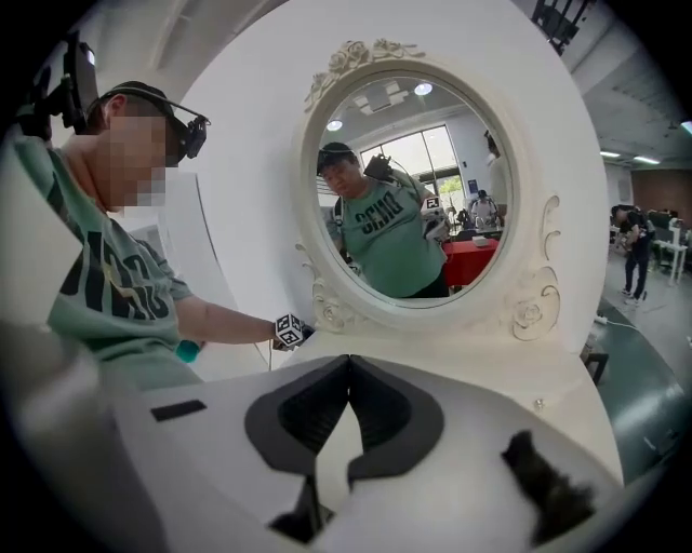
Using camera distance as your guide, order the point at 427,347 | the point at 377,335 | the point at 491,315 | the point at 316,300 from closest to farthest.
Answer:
1. the point at 491,315
2. the point at 427,347
3. the point at 377,335
4. the point at 316,300

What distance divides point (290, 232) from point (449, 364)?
568mm

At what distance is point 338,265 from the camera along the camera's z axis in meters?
0.452

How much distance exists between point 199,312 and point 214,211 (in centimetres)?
73.4

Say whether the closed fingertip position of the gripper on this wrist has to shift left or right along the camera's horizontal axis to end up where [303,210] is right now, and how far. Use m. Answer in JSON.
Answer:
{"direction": "left", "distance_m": 0.111}

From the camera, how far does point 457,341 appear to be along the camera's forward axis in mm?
329

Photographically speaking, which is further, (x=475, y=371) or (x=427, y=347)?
(x=427, y=347)

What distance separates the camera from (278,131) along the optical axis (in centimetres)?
37.7

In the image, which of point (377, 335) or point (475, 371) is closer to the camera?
point (475, 371)

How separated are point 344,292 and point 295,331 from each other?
0.670 ft

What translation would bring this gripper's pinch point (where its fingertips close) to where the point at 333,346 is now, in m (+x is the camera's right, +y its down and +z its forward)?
(-0.039, 0.168, 0.383)

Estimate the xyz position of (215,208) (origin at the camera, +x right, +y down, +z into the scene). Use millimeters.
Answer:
(-749, -381, 738)

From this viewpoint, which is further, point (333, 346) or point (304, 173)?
point (333, 346)

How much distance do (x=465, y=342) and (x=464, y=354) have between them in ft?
0.094

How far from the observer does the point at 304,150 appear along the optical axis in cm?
34.9

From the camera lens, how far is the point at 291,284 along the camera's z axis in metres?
0.579

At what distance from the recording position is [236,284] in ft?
2.905

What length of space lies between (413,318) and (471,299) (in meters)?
0.138

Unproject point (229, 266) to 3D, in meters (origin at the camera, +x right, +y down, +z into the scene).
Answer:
(-0.700, -0.059, 0.844)

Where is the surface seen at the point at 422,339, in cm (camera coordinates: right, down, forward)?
(18.6, 15.9, 37.5)

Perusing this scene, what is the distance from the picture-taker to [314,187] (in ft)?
1.344

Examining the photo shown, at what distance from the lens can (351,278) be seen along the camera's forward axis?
0.454 metres

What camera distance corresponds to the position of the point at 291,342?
49.1 cm

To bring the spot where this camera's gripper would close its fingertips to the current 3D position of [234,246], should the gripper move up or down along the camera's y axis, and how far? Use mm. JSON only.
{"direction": "up", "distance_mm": 204}

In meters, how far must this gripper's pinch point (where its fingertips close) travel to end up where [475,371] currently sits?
0.373

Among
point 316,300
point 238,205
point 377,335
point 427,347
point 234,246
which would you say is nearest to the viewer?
point 427,347

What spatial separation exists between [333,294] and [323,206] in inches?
9.90
